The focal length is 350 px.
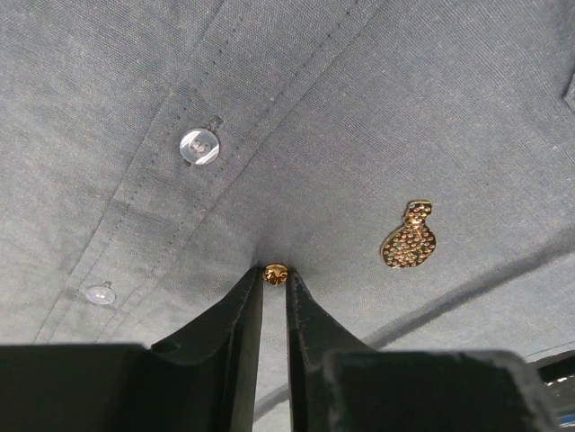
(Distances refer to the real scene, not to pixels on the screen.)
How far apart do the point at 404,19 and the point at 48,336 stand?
204 millimetres

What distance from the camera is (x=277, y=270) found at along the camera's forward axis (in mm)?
143

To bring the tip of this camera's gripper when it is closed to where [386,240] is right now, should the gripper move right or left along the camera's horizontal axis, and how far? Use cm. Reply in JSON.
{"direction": "right", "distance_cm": 4.4}

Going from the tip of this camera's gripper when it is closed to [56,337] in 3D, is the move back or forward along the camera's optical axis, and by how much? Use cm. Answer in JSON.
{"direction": "forward", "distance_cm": 2.5}

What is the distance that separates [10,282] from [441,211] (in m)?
0.176

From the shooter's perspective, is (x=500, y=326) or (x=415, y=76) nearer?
(x=415, y=76)

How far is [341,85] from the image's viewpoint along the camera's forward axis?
95mm

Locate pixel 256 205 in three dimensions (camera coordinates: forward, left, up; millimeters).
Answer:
(121, 13, 5)

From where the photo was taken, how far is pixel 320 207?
0.402 feet

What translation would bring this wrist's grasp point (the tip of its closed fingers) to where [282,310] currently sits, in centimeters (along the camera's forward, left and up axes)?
(1.3, -0.3, -1.7)

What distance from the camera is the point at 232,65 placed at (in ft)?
0.297

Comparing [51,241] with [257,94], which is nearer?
[257,94]

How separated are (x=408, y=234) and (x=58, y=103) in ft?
0.395

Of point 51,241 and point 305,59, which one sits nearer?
point 305,59

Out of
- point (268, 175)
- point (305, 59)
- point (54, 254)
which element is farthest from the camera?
point (54, 254)

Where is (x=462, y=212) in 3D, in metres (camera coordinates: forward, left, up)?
(0.125, -0.061, 0.002)

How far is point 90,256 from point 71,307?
40 mm

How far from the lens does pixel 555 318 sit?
0.171 meters

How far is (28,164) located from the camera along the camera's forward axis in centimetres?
10.9

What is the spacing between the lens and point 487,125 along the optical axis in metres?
0.103

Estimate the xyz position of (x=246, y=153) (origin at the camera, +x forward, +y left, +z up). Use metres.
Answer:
(0.108, 0.014, 0.020)

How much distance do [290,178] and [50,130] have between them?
0.073m

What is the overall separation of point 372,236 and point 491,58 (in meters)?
0.068

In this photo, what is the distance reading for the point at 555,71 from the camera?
91 mm

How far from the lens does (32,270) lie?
0.141 metres

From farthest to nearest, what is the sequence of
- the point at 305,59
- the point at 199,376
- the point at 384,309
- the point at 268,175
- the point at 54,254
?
the point at 384,309 → the point at 54,254 → the point at 268,175 → the point at 305,59 → the point at 199,376

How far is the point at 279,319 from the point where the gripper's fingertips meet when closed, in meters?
0.030
